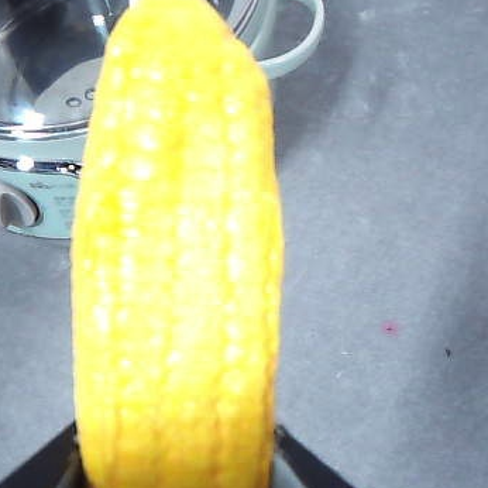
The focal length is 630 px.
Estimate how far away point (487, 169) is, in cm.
43.8
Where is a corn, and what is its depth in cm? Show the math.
Pixel: (177, 246)
Endpoints: (73, 321), (277, 323)
Apparent size = sqrt((277 - 73)^2 + (323 - 321)^2) = 204 px
True size ≈ 3.2 cm
Distance from the camera = focal length * true size / apparent size = 630 * 3.2 / 204 = 9.9 cm
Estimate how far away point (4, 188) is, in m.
0.36
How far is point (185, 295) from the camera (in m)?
0.10
